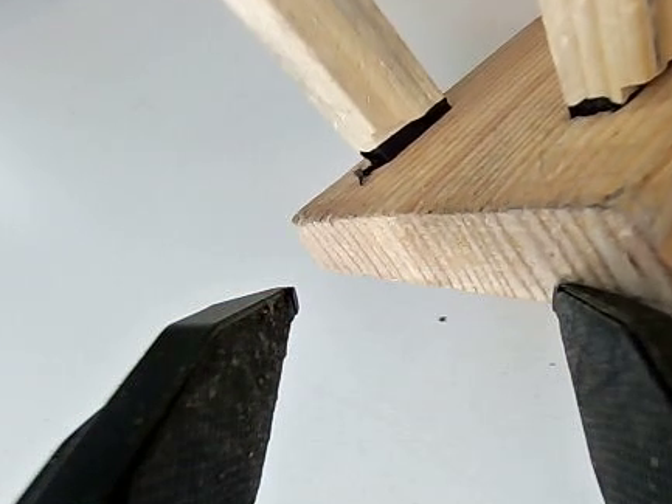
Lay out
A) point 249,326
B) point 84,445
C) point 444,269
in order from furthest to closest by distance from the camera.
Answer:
point 444,269, point 249,326, point 84,445

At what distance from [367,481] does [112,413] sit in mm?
108

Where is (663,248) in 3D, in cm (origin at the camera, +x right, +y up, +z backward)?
(5.6, 0.1, -7.3)

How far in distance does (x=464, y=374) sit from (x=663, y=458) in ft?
0.35

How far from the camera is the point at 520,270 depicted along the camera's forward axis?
0.323 feet

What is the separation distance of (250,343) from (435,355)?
0.10 m

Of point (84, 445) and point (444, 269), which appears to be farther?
point (444, 269)

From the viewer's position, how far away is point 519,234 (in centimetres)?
9.3

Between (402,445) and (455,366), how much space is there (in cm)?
3.3

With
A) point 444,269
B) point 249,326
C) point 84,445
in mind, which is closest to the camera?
point 84,445

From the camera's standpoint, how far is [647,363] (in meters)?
0.06

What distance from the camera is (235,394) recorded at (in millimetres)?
76

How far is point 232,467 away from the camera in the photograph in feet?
0.24

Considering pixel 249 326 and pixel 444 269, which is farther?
pixel 444 269

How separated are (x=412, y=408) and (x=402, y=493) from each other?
2.7 cm

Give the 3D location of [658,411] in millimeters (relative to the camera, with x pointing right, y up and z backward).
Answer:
(41, -21, -55)

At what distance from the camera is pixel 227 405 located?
7.4 centimetres

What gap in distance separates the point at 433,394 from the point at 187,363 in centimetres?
11.2

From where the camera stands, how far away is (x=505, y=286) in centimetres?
10.6

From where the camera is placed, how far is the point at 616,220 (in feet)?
0.24

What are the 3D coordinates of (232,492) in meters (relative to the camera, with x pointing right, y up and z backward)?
(-0.016, -0.037, -0.074)

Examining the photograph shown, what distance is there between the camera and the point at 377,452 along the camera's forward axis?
0.15 metres
